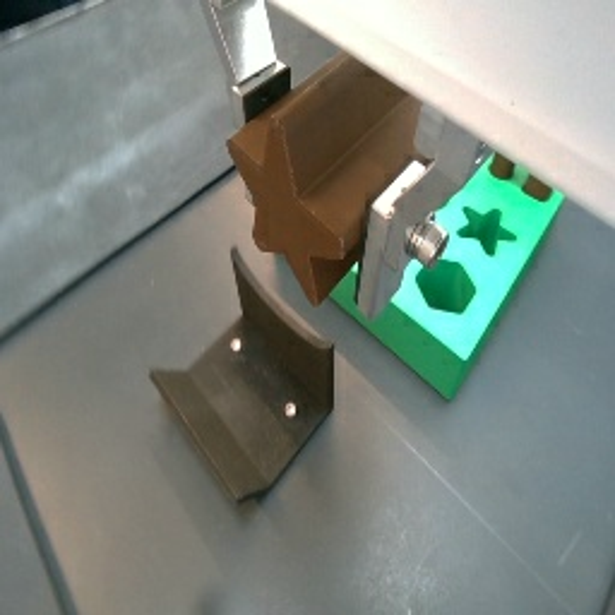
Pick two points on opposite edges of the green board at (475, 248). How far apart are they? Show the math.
Physical size ~ 19.0 cm
Edge pixels: (389, 348), (523, 194)
Size in pixels = sqrt((523 - 389)**2 + (348 - 194)**2) = 204 px
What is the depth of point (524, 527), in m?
0.28
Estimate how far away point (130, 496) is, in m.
0.31
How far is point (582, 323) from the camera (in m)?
0.37
